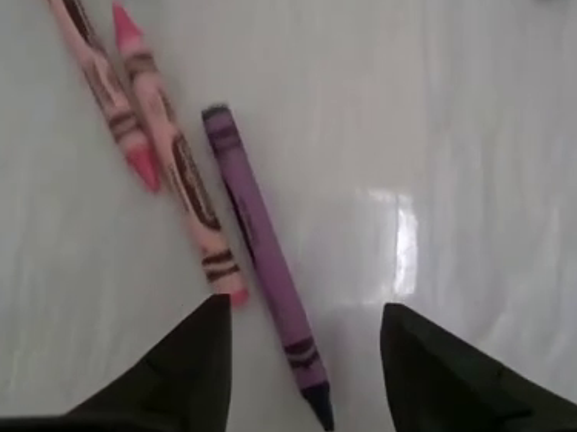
(1) Does shifting the gripper leftward increase its distance from the longer crayon at (220, 268)?
Solution: no
(2) Relative to the purple crayon at (282, 299), where is the longer crayon at (220, 268) along the camera's left/right, up/down and forward/back axes? Use mm.
Solution: left 16, up 8 and forward 2
